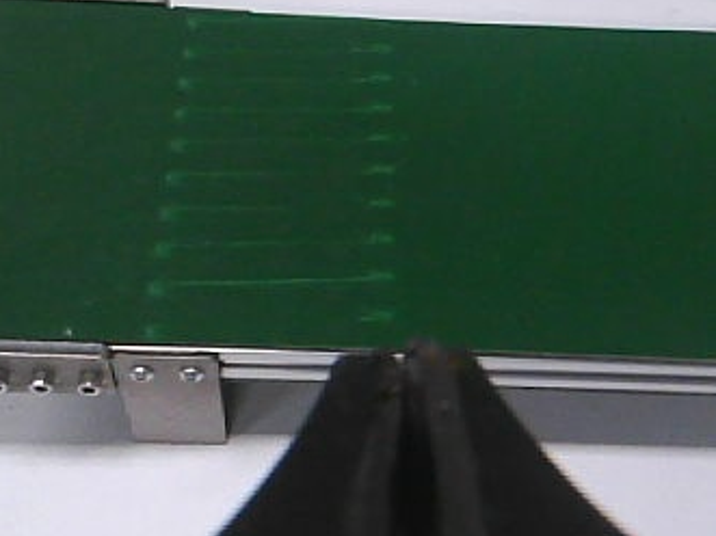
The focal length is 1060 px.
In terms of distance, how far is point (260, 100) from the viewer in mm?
393

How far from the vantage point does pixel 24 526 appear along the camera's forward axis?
1.243ft

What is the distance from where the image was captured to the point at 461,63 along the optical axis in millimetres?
406

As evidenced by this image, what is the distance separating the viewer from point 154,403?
0.365 metres

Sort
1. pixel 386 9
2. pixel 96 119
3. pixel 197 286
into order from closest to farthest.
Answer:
1. pixel 197 286
2. pixel 96 119
3. pixel 386 9

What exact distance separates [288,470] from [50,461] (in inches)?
12.67

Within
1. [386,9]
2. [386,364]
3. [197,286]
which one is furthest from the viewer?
[386,9]

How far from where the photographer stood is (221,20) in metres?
0.412

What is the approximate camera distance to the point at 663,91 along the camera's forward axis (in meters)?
0.403

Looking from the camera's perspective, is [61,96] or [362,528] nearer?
[362,528]

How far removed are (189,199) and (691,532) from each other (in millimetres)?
214

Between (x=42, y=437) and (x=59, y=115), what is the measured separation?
4.58 inches

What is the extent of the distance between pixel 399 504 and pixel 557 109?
313 millimetres

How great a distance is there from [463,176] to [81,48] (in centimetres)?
15.3

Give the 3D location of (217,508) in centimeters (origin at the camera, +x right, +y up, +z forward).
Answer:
(-4.9, -8.4, 38.5)

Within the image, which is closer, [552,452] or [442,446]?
[442,446]

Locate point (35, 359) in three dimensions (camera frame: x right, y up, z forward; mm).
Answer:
(-99, -28, 336)

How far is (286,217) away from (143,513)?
115 mm

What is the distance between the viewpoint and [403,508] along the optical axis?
106 millimetres

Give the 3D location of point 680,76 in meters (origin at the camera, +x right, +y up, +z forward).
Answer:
(0.126, 0.075, 0.407)

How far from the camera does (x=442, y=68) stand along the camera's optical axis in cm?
40.4

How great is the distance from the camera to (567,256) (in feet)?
1.188

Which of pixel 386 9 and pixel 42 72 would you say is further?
pixel 386 9
